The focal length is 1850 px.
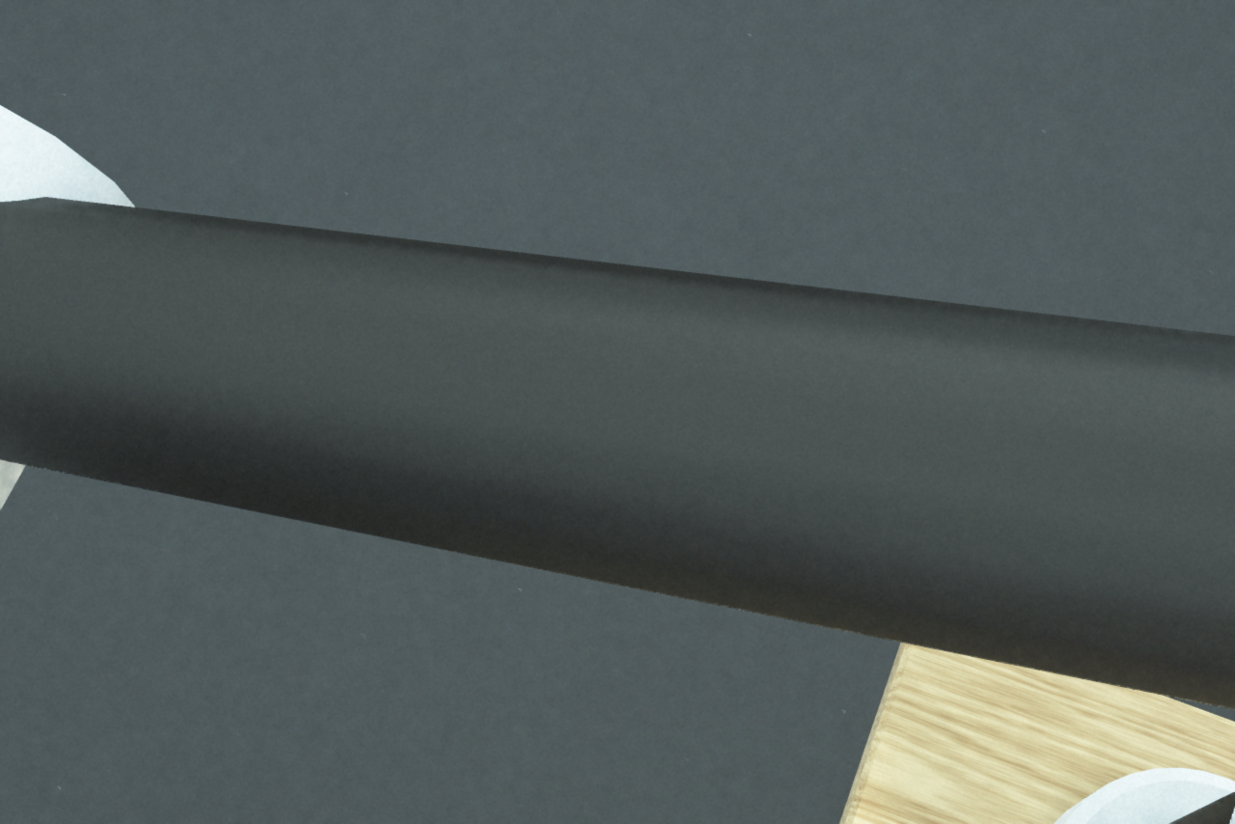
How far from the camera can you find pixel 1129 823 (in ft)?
1.596

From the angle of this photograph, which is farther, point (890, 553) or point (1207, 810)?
point (1207, 810)

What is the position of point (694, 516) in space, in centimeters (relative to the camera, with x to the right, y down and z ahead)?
(1.0, 1.3, 23.2)

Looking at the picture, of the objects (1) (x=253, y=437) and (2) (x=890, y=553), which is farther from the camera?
(1) (x=253, y=437)

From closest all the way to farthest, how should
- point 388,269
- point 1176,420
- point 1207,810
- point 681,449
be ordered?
point 1176,420, point 681,449, point 388,269, point 1207,810

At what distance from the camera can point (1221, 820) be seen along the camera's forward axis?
1.296ft

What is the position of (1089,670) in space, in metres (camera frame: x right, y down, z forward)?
(0.056, 0.031, 0.220)

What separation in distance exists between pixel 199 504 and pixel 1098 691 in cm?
78.3

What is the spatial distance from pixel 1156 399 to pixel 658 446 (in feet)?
0.199

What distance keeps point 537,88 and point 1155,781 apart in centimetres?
89.8

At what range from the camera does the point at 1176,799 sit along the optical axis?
48.9 centimetres

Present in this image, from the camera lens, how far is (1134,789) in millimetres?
490

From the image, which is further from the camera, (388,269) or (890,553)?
(388,269)

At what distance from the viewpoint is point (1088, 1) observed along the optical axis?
132.6cm

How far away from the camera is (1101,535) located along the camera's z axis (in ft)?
0.683

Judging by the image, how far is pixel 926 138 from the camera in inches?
50.73

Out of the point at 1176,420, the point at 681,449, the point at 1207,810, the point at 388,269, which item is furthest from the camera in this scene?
the point at 1207,810

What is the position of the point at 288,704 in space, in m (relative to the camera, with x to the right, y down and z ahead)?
(-0.206, 0.183, 1.155)

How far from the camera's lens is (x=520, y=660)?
1164mm

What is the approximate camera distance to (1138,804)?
1.602 ft

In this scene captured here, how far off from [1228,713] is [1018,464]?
1.011 m

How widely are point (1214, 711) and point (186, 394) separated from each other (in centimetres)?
100.3
